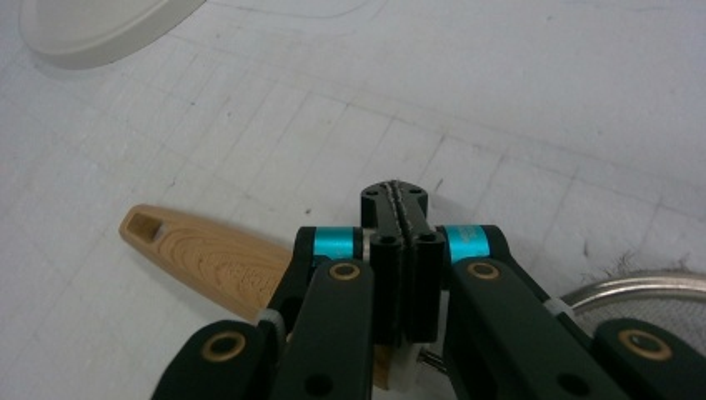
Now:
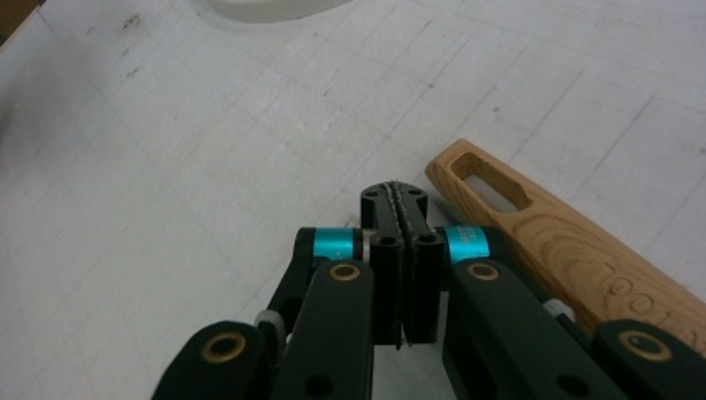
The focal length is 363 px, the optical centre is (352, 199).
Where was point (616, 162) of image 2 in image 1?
[287, 137]
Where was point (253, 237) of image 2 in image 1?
[71, 240]
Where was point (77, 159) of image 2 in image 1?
out of view
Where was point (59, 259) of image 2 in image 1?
out of view
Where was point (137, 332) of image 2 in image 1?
out of view
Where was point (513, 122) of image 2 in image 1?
[237, 121]
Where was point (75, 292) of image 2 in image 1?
out of view
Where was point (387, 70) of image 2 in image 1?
[167, 96]
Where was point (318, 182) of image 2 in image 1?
[117, 188]
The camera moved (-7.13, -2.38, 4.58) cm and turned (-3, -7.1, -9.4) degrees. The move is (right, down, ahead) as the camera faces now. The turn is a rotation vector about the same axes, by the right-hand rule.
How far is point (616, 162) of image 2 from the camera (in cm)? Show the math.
Same point in image 1: (287, 137)
Lens distortion: small
Corrected for the turn = (287, 137) rotated by (3, 7.1, 9.4) degrees = (344, 112)
Shift in x = 344 - 616 = -272 px
Pixels from centre = 344 - 352 = -8 px
Depth = (focal length * move right - pixels from centre * move ahead) / shift = (363 * (-7.13) - (-8) * 4.58) / (-272) = (-2588.19 - (-36.64)) / (-272) = -2551.55 / (-272) = 9.4 cm
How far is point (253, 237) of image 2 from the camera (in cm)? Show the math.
Same point in image 1: (71, 240)
Lens distortion: small
Corrected for the turn = (71, 240) rotated by (3, 7.1, 9.4) degrees = (136, 179)
Shift in x = 136 - 253 = -117 px
Pixels from centre = 136 - 352 = -216 px
Depth = (focal length * move right - pixels from centre * move ahead) / shift = (363 * (-7.13) - (-216) * 4.58) / (-117) = (-2588.19 - (-989.28)) / (-117) = -1598.91 / (-117) = 13.7 cm
